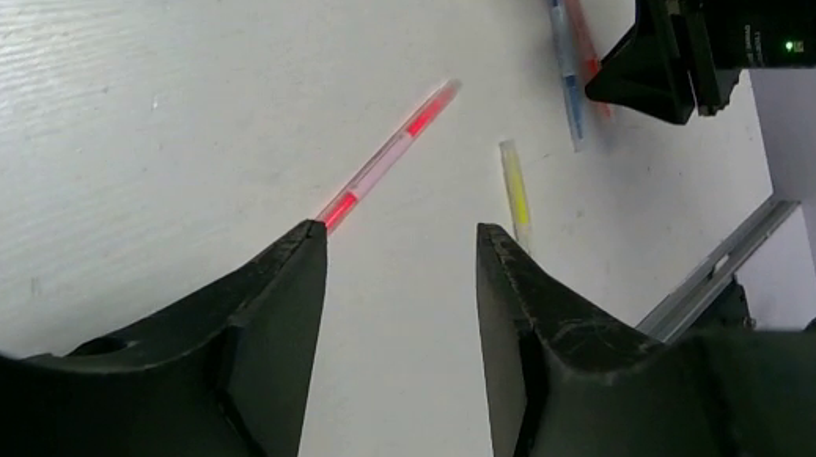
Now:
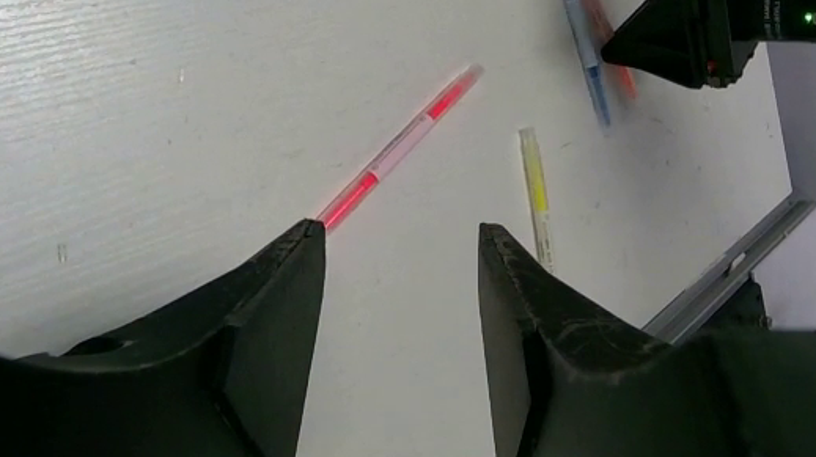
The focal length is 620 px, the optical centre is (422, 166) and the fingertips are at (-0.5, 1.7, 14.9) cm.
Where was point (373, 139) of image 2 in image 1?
[352, 158]
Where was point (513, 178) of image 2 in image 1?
[494, 191]
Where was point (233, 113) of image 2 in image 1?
[209, 138]
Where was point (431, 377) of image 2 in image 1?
[422, 388]
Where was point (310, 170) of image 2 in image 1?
[288, 192]
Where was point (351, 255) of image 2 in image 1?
[337, 271]
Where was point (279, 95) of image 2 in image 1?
[255, 117]
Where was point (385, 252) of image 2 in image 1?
[368, 270]
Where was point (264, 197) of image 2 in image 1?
[243, 220]
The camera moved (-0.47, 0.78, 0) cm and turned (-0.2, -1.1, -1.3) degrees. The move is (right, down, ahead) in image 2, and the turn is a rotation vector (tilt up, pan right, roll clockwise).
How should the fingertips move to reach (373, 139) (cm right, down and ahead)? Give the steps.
Match in image 1: (352, 158)
Lens distortion: small
Without the rotation = (352, 158) rotated by (0.2, 1.1, 1.3) degrees = (364, 154)
Disparity in y = 154 - 139 = 15 px
Pixels from centre = 154 - 166 = -12 px
Depth = (focal length * move down - pixels from centre * move ahead) / disparity = (620 * 0.78 - (-12) * 0) / 15 = (483.6 - 0) / 15 = 483.6 / 15 = 32.2 cm
Right of the camera = (x - centre x) * depth / focal length = (373 - 422) * 32.2 / 620 = -2.5 cm
Down from the camera = (y - centre y) * depth / focal length = (139 - 166) * 32.2 / 620 = -1.4 cm
Offset = (right, down, depth) - fingertips = (-2.5, -1.4, 32.2) - (-0.5, 1.7, 14.9) = (-2.0, -3.1, 17.3) cm
Would closing now pinch that exact spot? no
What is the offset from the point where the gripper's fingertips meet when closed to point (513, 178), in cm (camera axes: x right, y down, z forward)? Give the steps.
Match in image 1: (494, 191)
Lens distortion: small
Without the rotation = (494, 191) rotated by (0.2, 1.1, 1.3) degrees = (506, 191)
Disparity in y = 191 - 178 = 13 px
Pixels from centre = 191 - 166 = 25 px
Depth = (focal length * move down - pixels from centre * move ahead) / disparity = (620 * 0.78 - 25 * 0) / 13 = (483.6 - 0) / 13 = 483.6 / 13 = 37.2 cm
Right of the camera = (x - centre x) * depth / focal length = (513 - 422) * 37.2 / 620 = 5.5 cm
Down from the camera = (y - centre y) * depth / focal length = (178 - 166) * 37.2 / 620 = 0.7 cm
Offset = (right, down, depth) - fingertips = (5.5, 0.7, 37.2) - (-0.5, 1.7, 14.9) = (6.0, -1.0, 22.3) cm
Would closing now pinch that exact spot? no
